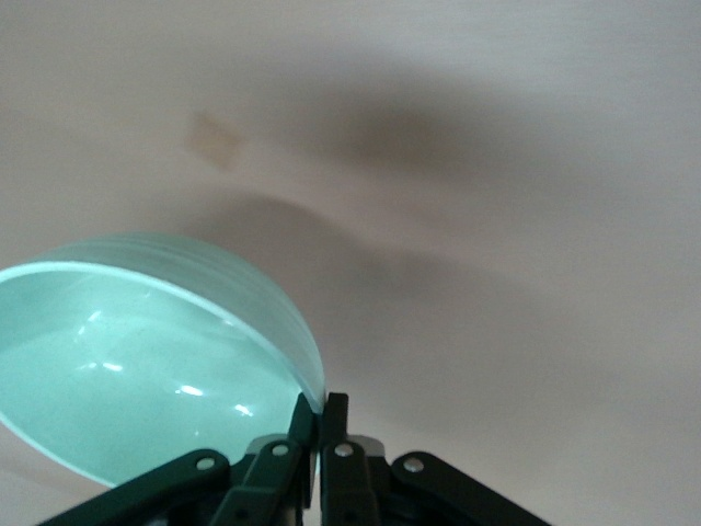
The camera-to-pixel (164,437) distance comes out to 18.8 centimetres.
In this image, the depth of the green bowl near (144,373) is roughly 18.8 centimetres.
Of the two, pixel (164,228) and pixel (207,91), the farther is pixel (164,228).
